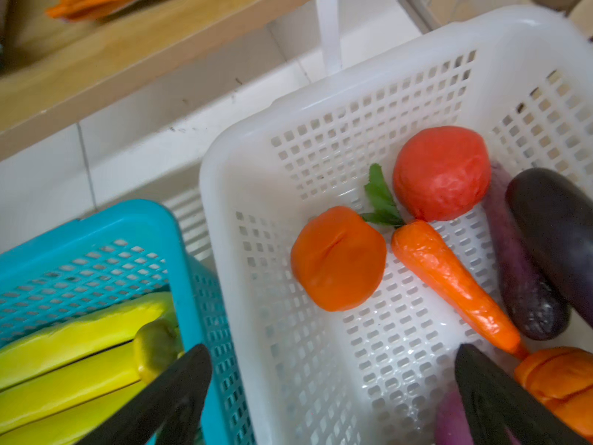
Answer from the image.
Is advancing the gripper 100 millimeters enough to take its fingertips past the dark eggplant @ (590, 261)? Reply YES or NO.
YES
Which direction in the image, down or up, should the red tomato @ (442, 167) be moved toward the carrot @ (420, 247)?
down
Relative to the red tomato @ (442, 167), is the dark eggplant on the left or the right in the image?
right
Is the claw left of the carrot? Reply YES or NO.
YES
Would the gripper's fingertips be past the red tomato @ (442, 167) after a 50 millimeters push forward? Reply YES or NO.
NO
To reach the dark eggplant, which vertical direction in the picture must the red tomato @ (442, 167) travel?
down
